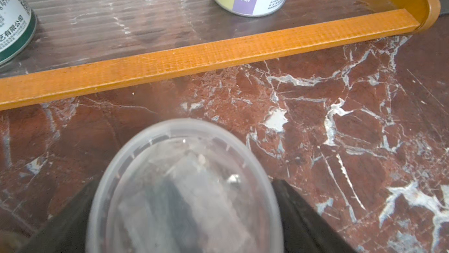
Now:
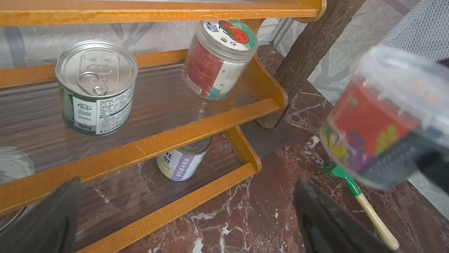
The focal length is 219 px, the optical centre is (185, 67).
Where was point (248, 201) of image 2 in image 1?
[392, 75]
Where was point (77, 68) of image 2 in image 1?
out of view
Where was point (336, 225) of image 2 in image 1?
on the gripper
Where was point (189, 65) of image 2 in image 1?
out of view
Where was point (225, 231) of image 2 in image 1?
[339, 110]
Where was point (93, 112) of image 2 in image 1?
out of view
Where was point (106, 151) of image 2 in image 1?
out of view
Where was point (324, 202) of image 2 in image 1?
on the gripper
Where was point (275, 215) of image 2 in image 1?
out of view
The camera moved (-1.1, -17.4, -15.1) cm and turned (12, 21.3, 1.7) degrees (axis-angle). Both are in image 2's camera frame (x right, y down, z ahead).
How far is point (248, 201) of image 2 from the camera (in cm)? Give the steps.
Same point in image 1: (392, 75)
Lens distortion: small, but non-square pixels can throw off triangulation
Depth ≈ 38.8 cm
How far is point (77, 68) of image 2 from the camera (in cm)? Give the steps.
Same point in image 1: out of view, so can't triangulate
Depth ≈ 20.7 cm
